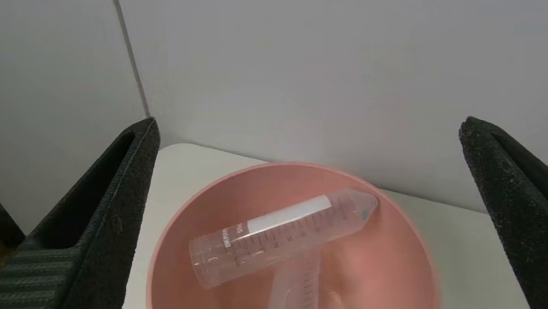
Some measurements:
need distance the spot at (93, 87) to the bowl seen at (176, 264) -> 9.2 inches
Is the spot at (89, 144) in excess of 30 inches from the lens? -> no
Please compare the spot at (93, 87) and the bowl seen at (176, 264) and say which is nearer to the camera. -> the bowl seen at (176, 264)
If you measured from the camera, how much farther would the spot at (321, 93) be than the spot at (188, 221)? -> 2.4 inches
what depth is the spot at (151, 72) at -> 13.3 inches
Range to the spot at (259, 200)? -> 10.5 inches
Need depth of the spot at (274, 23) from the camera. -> 10.5 inches
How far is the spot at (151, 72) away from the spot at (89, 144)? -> 6.6 inches
